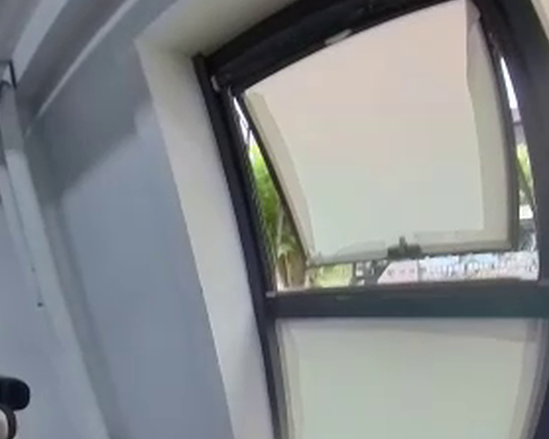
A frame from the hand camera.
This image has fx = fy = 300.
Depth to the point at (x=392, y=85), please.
Around 103.4 centimeters.
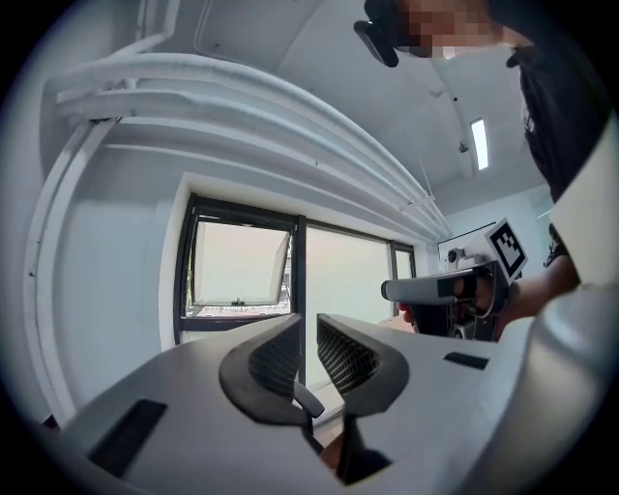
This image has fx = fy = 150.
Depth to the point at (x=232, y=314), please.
Around 116.9 centimeters.
